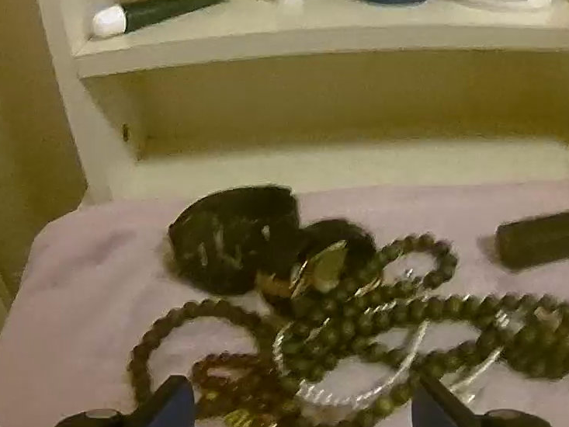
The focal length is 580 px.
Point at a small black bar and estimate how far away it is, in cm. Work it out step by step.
Pixel: (560, 235)
Edge pixels: (556, 212), (567, 259)
Size in the image = sqrt((567 - 556)^2 + (259 - 212)^2) = 48 px
True size: about 2.3 cm
Distance from the camera = focal length * true size / size in the image = 580 * 2.3 / 48 = 27.8 cm
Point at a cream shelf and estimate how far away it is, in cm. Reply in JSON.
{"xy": [398, 19], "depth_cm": 26.8}
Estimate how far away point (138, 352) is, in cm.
23.2
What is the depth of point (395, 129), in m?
0.38
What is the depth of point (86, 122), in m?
0.29
